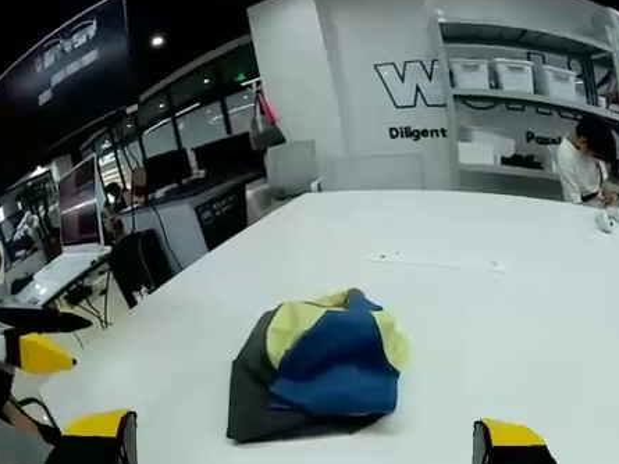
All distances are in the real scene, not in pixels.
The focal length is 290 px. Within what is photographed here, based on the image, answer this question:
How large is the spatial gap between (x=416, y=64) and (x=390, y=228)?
7.414ft

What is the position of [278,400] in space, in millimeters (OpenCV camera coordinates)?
(-31, 172, 263)

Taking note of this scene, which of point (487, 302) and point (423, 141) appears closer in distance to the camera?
point (487, 302)

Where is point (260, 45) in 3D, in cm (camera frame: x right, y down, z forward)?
(-43.8, -185.5, 241.3)

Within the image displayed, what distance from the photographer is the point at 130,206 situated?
2.731 meters

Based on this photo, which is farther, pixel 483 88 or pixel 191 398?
pixel 483 88

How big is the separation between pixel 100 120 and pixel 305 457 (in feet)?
2.420

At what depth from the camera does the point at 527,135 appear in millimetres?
1974

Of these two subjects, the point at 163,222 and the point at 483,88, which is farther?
the point at 163,222

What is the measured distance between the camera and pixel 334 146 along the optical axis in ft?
8.255

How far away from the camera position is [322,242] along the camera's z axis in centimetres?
70.9

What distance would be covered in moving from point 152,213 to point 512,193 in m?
3.049

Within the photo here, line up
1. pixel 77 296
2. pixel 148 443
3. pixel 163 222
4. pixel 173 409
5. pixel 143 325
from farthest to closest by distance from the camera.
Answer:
pixel 77 296
pixel 163 222
pixel 143 325
pixel 173 409
pixel 148 443

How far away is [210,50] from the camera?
312.1cm

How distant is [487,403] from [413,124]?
8.502 feet

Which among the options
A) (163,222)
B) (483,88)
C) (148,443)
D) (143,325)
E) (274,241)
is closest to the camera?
(148,443)

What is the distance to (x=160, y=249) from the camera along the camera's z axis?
7.766 feet

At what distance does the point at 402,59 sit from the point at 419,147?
862 mm

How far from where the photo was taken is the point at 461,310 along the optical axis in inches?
15.00

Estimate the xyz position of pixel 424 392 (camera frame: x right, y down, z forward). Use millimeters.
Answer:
(127, 167, 263)

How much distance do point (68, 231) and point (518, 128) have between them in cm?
301.7

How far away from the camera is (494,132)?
211.0 cm

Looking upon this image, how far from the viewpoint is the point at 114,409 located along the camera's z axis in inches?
11.12
